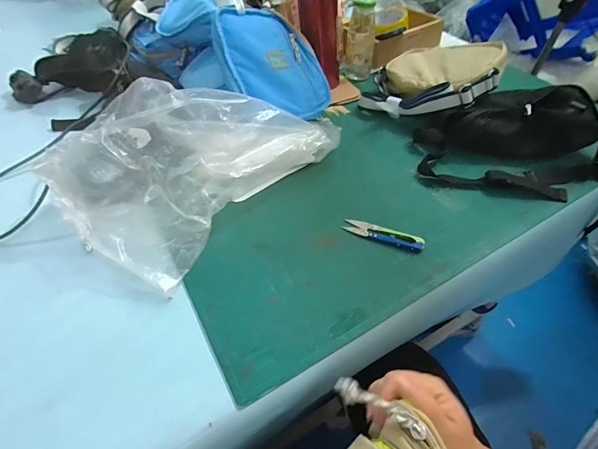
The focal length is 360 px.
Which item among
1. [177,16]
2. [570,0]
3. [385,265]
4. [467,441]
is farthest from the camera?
[570,0]

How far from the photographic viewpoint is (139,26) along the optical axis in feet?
2.85

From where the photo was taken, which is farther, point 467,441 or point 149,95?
point 149,95

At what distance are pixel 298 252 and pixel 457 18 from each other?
6.232ft

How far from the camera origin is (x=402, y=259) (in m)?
0.49

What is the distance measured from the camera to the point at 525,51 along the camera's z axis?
149.8 centimetres

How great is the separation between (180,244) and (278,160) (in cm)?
18.5

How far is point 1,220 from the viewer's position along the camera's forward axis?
58.6 centimetres

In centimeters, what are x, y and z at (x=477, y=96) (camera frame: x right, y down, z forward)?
(32.3, -23.1, 63.0)

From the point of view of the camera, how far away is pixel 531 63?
4.845 ft

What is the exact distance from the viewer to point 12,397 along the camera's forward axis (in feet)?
1.33

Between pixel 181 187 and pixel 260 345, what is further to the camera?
pixel 181 187

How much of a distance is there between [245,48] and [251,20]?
0.06 m

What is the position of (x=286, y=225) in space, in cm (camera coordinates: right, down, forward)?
(-1.8, 0.2, 55.7)

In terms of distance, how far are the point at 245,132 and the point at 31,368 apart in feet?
1.26

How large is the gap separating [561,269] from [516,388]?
1.450 feet

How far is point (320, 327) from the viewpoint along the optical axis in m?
0.43

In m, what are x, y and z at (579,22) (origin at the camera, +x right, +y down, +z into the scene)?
(1.075, -0.769, 1.307)

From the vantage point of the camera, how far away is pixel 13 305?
485 mm

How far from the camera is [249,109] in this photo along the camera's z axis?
0.54 meters

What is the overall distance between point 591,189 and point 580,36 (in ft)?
3.87

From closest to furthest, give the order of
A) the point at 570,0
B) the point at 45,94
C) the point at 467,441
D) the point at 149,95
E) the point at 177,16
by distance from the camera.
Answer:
the point at 467,441 → the point at 149,95 → the point at 177,16 → the point at 45,94 → the point at 570,0
